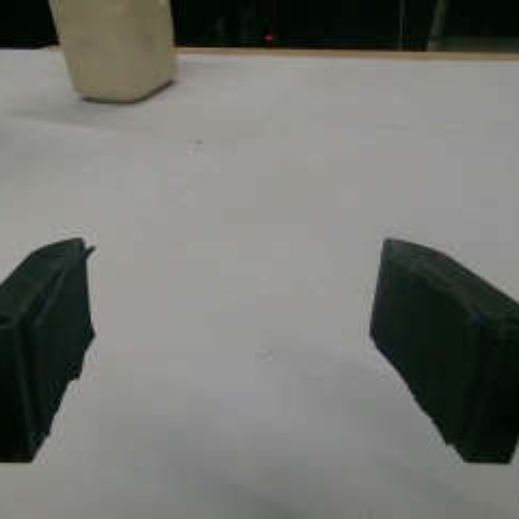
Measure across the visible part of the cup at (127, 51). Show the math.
Actual size: about 9.7 cm
Edge pixels: (63, 51), (176, 51)
Size in the image = 176 - 63 = 113 px
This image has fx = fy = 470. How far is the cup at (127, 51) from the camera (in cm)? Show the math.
Depth = focal length * actual size / size in the image = 470 * 9.7 / 113 = 40.3 cm
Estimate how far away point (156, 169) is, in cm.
29.9
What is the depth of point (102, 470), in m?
0.14
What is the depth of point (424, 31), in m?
1.44
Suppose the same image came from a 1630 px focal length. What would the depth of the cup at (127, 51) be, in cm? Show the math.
Depth = focal length * actual size / size in the image = 1630 * 9.7 / 113 = 139.9 cm
